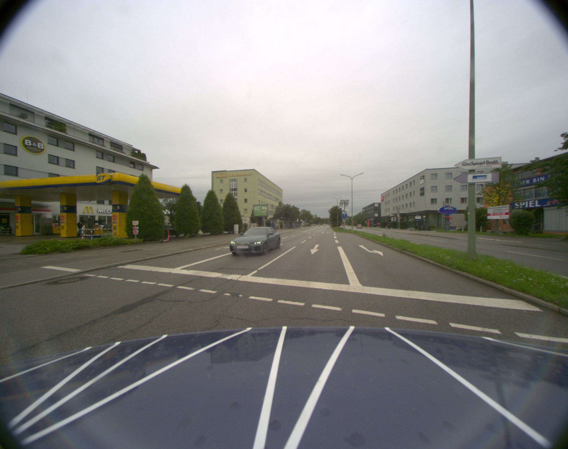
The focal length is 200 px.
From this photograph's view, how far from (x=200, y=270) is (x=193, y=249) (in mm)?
6573

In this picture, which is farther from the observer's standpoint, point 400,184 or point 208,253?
point 400,184

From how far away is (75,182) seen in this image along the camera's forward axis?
16.8 m

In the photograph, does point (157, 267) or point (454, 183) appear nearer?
point (454, 183)

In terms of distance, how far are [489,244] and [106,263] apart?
85.1ft

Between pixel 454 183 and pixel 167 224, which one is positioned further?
pixel 167 224

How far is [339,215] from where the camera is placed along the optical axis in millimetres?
72329

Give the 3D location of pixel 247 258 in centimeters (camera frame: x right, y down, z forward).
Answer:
(-188, 159, 1002)

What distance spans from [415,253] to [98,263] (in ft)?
46.5

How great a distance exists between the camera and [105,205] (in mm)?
36658

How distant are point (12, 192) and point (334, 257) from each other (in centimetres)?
3107

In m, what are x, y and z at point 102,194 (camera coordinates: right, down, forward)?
(-19.16, -3.40, 20.91)

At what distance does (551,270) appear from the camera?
23.6 feet

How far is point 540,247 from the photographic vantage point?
1380 centimetres

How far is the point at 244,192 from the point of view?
64.6 metres

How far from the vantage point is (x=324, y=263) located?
27.6ft

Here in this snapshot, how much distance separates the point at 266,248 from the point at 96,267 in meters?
7.08

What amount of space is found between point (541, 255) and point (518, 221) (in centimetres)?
1447

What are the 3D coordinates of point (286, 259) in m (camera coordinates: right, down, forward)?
(0.08, 1.58, 9.75)

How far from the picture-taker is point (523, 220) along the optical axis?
67.9 ft

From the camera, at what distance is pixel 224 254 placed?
1159 cm

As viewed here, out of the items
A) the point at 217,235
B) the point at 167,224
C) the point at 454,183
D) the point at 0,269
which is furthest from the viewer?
the point at 217,235

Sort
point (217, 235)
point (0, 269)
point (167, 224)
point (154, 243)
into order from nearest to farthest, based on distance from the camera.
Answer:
point (0, 269), point (154, 243), point (167, 224), point (217, 235)
